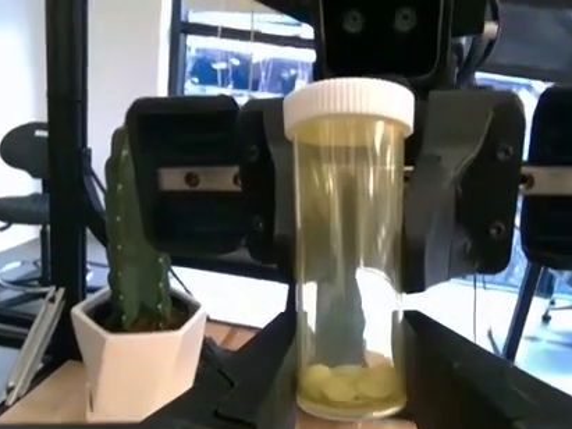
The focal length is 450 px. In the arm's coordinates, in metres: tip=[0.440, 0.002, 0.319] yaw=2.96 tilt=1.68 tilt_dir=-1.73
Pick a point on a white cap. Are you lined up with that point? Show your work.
White cap: pixel (379, 98)
Going straight down, the gripper lands at: (358, 327)
Error right in the image ≈ -0.006 m (measured in the arm's xy plane; from this camera angle, the point appears right of the landing spot)
Error up in the image ≈ -0.006 m (measured in the arm's xy plane; from this camera angle, the point appears above the landing spot)
Image right, in the arm's axes = (cos(yaw), sin(yaw)) = (cos(2.96), sin(2.96)) = (-0.984, 0.181)
Image up, in the arm's axes = (-sin(yaw), cos(yaw)) = (-0.181, -0.984)
Move = error right * image right + error up * image up = -0.006 * (-0.984, 0.181) + (-0.006) * (-0.181, -0.984) = (0.007, 0.005) m
Goal = tip + move = (0.440, 0.002) + (0.007, 0.005) = (0.447, 0.007) m
Length of the move = sqrt(0.007^2 + 0.005^2) = 0.009 m
Lined up (within 0.02 m)? 0.009 < 0.02, so yes
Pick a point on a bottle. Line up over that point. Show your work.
Bottle: pixel (348, 113)
Going straight down, the gripper lands at: (358, 327)
Error right in the image ≈ -0.012 m
Error up in the image ≈ -0.008 m (measured in the arm's xy plane; from this camera angle, the point appears above the landing spot)
Image right, in the arm's axes = (cos(yaw), sin(yaw)) = (cos(2.96), sin(2.96)) = (-0.984, 0.181)
Image up, in the arm's axes = (-sin(yaw), cos(yaw)) = (-0.181, -0.984)
Move = error right * image right + error up * image up = -0.012 * (-0.984, 0.181) + (-0.008) * (-0.181, -0.984) = (0.013, 0.006) m
Goal = tip + move = (0.440, 0.002) + (0.013, 0.006) = (0.453, 0.008) m
Length of the move = sqrt(0.013^2 + 0.006^2) = 0.014 m
Lined up already (within 0.02 m)? 0.014 < 0.02, so yes
